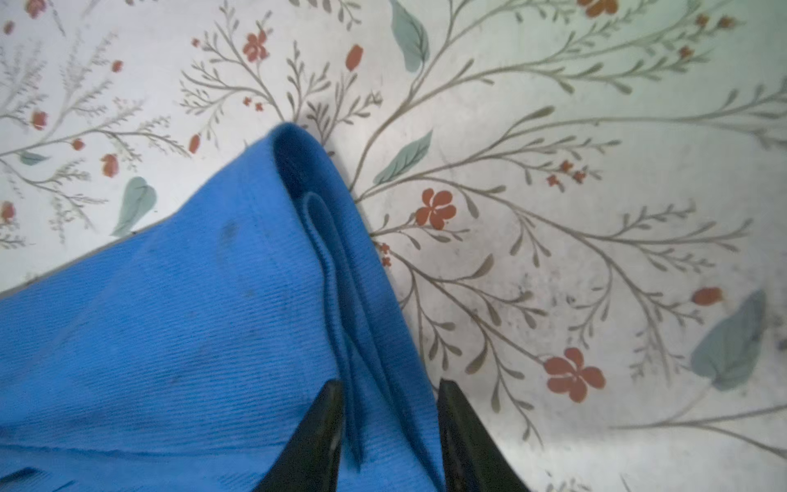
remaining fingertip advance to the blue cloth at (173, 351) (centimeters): 2.5
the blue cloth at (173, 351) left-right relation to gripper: left
